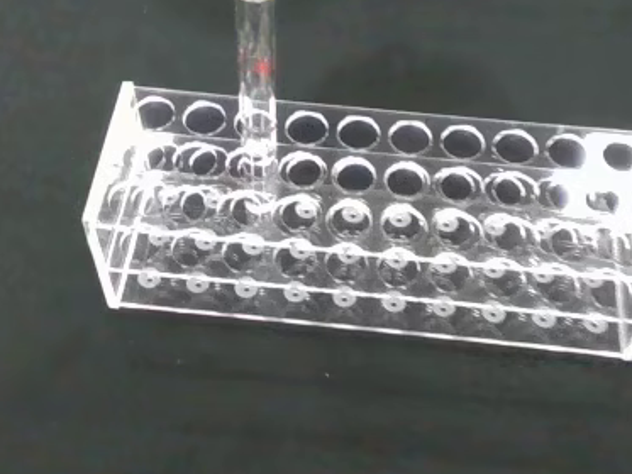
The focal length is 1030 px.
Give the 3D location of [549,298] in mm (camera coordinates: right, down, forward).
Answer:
(107, 28, 474)

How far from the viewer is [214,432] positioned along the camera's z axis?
466 mm

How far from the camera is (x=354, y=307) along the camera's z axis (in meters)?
0.498

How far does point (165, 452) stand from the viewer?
0.461 meters

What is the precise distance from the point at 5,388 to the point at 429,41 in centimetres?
30.2

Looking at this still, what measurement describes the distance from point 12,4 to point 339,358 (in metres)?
0.298

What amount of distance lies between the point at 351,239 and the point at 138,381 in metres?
0.118

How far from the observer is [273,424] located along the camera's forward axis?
0.469 m

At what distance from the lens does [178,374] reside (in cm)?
48.1

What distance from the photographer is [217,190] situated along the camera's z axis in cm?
47.4

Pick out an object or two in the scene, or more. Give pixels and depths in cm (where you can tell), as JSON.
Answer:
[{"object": "clear rack", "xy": [376, 225]}, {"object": "test tube", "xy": [253, 75], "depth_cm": 43.9}]

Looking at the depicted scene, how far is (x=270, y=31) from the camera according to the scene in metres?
0.423

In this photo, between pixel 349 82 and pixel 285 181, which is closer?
pixel 285 181

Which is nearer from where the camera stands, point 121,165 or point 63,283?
point 121,165

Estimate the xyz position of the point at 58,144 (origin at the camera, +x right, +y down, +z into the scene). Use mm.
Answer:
(-138, -50, 553)

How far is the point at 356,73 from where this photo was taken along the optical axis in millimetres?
584

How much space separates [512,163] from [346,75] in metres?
0.140

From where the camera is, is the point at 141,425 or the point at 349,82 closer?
the point at 141,425
